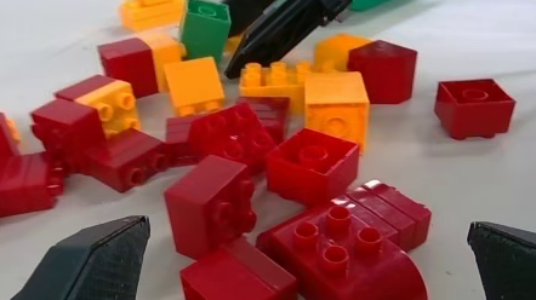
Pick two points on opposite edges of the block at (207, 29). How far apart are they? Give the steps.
Real size ≈ 3.1 cm
Edge pixels: (182, 25), (228, 33)
Apparent size = sqrt((228 - 182)^2 + (33 - 25)^2) = 47 px
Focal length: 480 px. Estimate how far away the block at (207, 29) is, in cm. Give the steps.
Distance from the camera = focal length * real size / apparent size = 480 * 3.1 / 47 = 31.7 cm
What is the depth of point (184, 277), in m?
0.171
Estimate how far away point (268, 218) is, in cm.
21.8
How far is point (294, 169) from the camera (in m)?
0.214
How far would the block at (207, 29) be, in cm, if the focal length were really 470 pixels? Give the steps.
Distance from the camera = focal length * real size / apparent size = 470 * 3.1 / 47 = 31.0 cm
